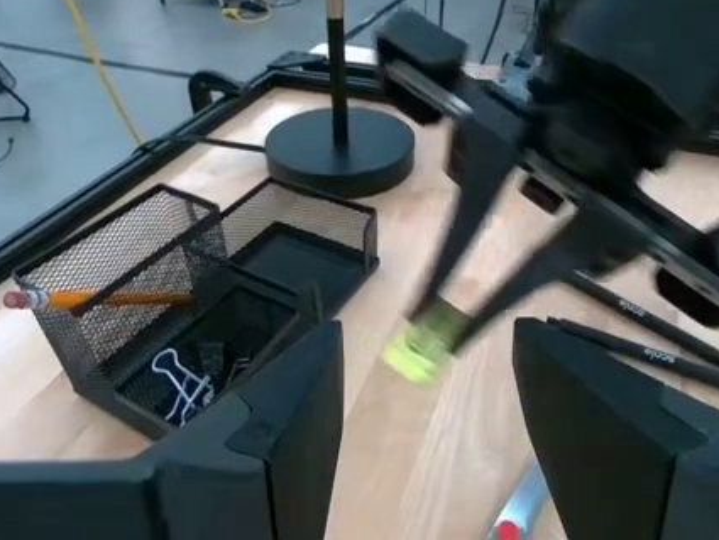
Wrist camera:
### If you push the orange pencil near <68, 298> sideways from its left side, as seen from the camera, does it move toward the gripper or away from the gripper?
toward the gripper

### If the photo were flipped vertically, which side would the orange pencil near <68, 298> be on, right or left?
left

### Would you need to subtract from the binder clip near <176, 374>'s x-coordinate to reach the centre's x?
no

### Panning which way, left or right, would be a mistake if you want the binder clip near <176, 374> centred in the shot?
right

